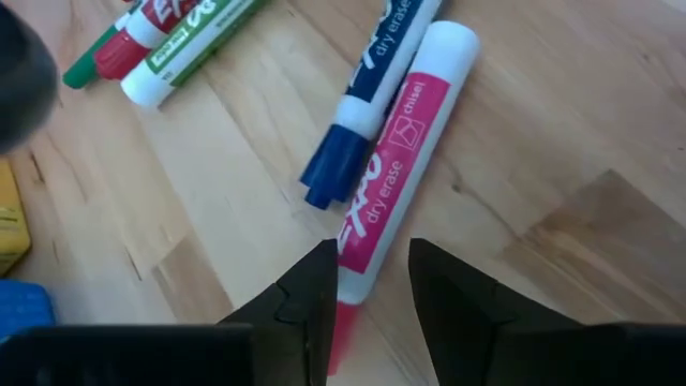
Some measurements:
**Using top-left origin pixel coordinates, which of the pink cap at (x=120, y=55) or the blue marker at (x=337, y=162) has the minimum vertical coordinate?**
the pink cap

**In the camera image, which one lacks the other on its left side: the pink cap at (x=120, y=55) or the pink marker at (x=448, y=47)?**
the pink cap

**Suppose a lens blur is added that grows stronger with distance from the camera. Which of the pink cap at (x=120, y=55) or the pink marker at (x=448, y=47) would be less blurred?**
the pink marker

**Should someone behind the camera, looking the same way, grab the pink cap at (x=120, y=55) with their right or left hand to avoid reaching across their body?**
left

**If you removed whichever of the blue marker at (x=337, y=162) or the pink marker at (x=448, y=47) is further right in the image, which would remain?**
the blue marker

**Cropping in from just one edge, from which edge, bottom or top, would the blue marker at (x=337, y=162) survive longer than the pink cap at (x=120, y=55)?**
top

